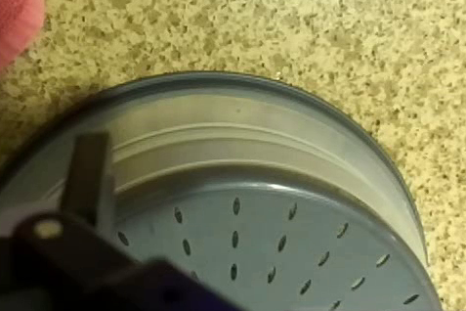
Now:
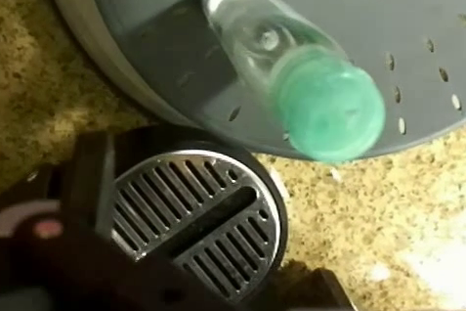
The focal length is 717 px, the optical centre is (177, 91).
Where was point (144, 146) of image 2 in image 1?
out of view
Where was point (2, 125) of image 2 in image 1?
out of view
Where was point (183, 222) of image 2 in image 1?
out of view
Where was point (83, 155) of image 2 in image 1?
on the gripper
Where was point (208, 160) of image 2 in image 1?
out of view
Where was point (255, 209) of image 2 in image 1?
out of view
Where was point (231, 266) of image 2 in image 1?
out of view
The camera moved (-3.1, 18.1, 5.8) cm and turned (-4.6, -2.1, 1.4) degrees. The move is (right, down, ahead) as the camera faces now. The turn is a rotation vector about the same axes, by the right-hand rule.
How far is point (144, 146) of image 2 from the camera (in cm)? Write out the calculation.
In image 1: out of view, so can't triangulate
Depth by eye ~ 32.4 cm
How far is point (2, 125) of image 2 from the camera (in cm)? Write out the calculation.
In image 1: out of view, so can't triangulate
Depth by eye ~ 36.3 cm
